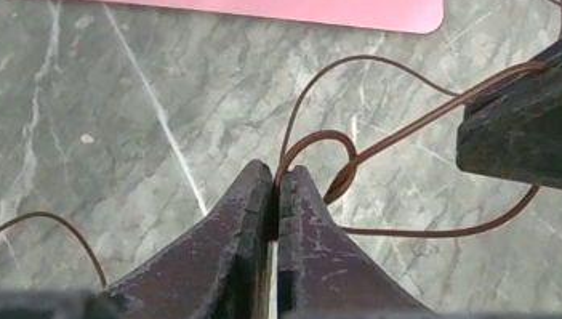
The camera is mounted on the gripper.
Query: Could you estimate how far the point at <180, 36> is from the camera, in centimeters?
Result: Approx. 32.5 cm
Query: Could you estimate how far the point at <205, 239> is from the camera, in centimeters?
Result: Approx. 10.2 cm
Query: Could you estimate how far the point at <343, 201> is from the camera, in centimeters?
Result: Approx. 32.7 cm
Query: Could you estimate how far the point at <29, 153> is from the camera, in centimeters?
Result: Approx. 30.4 cm
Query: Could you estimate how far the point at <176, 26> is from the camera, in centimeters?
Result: Approx. 32.6 cm
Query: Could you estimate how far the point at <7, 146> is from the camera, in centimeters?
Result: Approx. 30.3 cm
